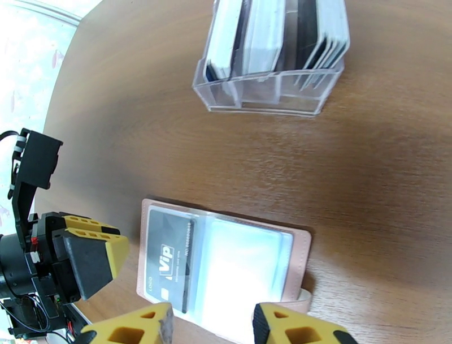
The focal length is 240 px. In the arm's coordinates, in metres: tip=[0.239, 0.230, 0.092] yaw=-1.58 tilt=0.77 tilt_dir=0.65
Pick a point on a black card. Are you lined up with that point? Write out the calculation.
Black card: pixel (170, 232)
Going straight down, the gripper lands at: (283, 266)
Gap right in the image: about -0.097 m
Gap up in the image: about 0.022 m
Image right, in the arm's axes = (cos(yaw), sin(yaw)) = (cos(-1.58), sin(-1.58)) = (-0.009, -1.000)
Image up, in the arm's axes = (-sin(yaw), cos(yaw)) = (1.000, -0.009)
Move = gap right * image right + gap up * image up = -0.097 * (-0.009, -1.000) + 0.022 * (1.000, -0.009) = (0.023, 0.097) m
Target = tip + move = (0.239, 0.230) + (0.023, 0.097) = (0.262, 0.327) m
Distance to move = sqrt(0.023^2 + 0.097^2) = 0.100 m
Lined up (within 0.02 m)? 0.100 >= 0.02, so no
